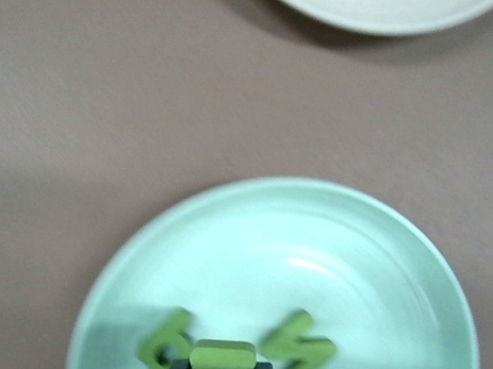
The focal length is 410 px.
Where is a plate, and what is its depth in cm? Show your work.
Position in the image: (247, 253)
Opposite edges: (92, 288), (476, 339)
Size in the image = √((476 − 92)² + (339 − 288)²) = 387 px
Physical size ≈ 18.5 cm
Distance from the camera = focal length × physical size / size in the image = 410 × 18.5 / 387 = 19.6 cm
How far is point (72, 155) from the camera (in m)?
0.199
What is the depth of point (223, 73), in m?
0.204
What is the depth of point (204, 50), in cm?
20.2
